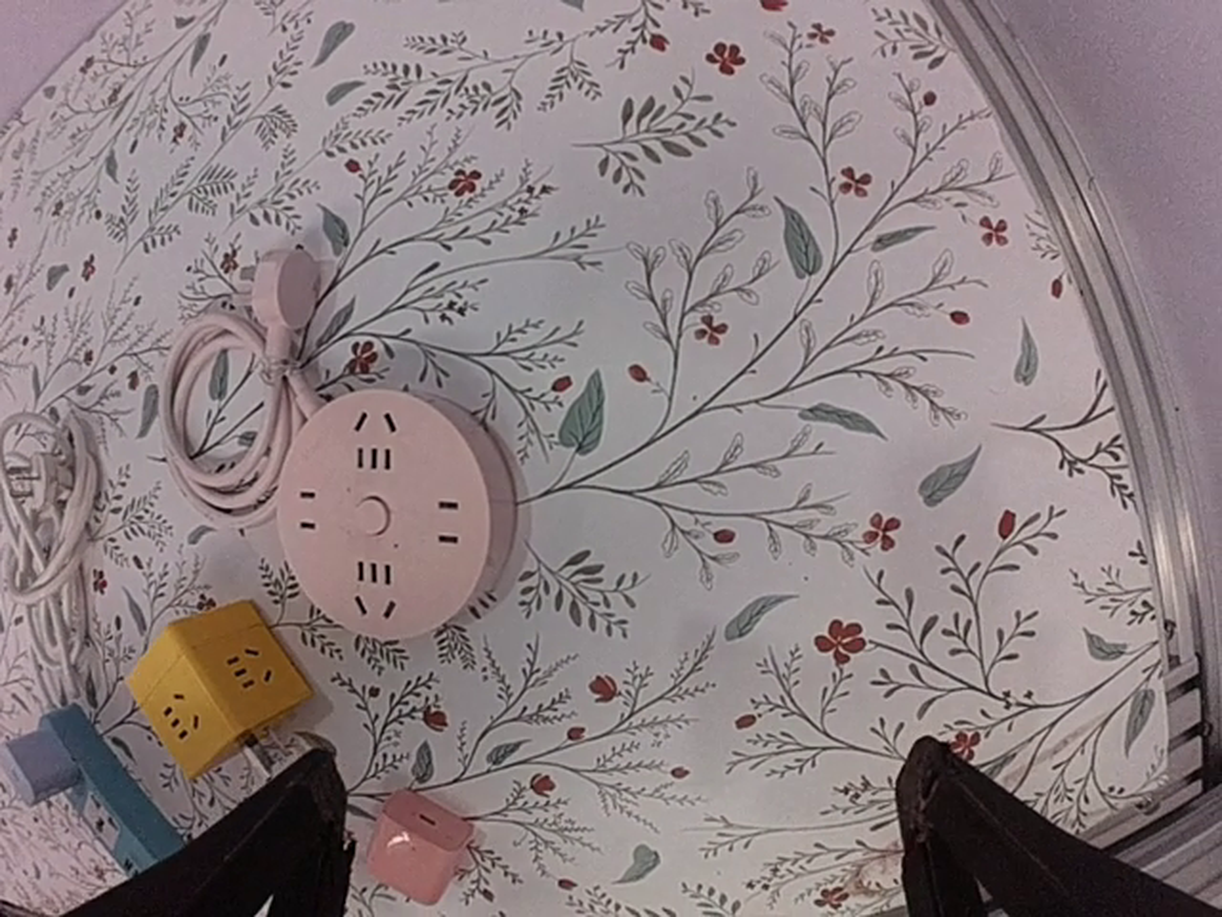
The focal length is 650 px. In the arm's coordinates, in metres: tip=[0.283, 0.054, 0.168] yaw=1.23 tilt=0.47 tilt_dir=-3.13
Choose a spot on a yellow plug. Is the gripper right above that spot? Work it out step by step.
Yellow plug: at (214, 679)
Going straight down, the gripper lands at: (691, 592)
Gap right in the picture ≈ -0.197 m
Gap up in the picture ≈ -0.038 m
Picture right, in the arm's axes = (cos(yaw), sin(yaw)) = (cos(1.23), sin(1.23)) = (0.334, 0.942)
Picture up, in the arm's axes = (-sin(yaw), cos(yaw)) = (-0.942, 0.334)
Move = gap right × picture right + gap up × picture up = -0.197 × (0.334, 0.942) + (-0.038) × (-0.942, 0.334) = (-0.030, -0.198) m
Target = tip + move = (0.283, 0.054) + (-0.030, -0.198) = (0.253, -0.144) m
Length of the move = √((-0.030)² + (-0.198)²) = 0.200 m
Lined up (within 0.02 m)? 0.200 ≥ 0.02, so no
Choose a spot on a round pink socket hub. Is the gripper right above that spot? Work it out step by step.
Round pink socket hub: at (396, 514)
Going straight down, the gripper lands at: (691, 592)
Gap right in the picture ≈ -0.109 m
Gap up in the picture ≈ 0.033 m
Picture right, in the arm's axes = (cos(yaw), sin(yaw)) = (cos(1.23), sin(1.23)) = (0.334, 0.942)
Picture up, in the arm's axes = (-sin(yaw), cos(yaw)) = (-0.942, 0.334)
Move = gap right × picture right + gap up × picture up = -0.109 × (0.334, 0.942) + 0.033 × (-0.942, 0.334) = (-0.067, -0.092) m
Target = tip + move = (0.283, 0.054) + (-0.067, -0.092) = (0.216, -0.038) m
Length of the move = √((-0.067)² + (-0.092)²) = 0.114 m
Lined up (within 0.02 m)? 0.114 ≥ 0.02, so no
